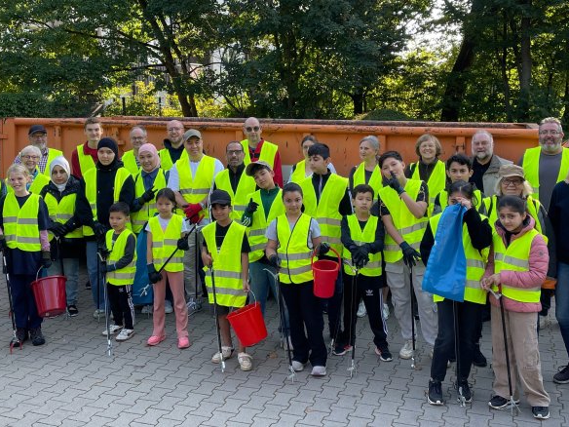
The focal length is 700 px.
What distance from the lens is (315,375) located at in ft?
19.7

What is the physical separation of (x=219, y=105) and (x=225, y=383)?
15.2m

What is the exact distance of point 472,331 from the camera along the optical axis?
5.41 m

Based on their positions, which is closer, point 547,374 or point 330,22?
point 547,374

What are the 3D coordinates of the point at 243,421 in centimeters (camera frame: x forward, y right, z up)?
(516, -31, -153)

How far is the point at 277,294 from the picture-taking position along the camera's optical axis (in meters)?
6.64

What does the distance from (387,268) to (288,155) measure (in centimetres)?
254

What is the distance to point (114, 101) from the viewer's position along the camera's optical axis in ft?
69.3

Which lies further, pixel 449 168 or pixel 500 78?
pixel 500 78

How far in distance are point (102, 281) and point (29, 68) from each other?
38.6 feet

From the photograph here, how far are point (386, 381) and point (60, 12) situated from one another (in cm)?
1498

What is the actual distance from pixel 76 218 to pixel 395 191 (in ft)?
11.7

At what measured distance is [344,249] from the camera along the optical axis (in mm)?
6443

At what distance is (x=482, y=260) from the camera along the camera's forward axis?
5290 millimetres

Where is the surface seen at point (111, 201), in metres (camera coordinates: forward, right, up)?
(7.55, -1.87, 0.13)

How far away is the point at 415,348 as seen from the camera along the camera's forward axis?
6656mm

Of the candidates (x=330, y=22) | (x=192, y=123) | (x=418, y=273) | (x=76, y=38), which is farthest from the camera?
(x=76, y=38)

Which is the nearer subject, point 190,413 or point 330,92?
point 190,413

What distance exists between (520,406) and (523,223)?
1415mm

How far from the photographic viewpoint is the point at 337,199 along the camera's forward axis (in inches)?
256

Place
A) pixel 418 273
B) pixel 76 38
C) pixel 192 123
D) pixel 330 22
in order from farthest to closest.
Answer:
pixel 76 38 → pixel 330 22 → pixel 192 123 → pixel 418 273

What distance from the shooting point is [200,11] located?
679 inches

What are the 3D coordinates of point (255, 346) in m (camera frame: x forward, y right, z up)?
(6.89, -0.28, -1.31)
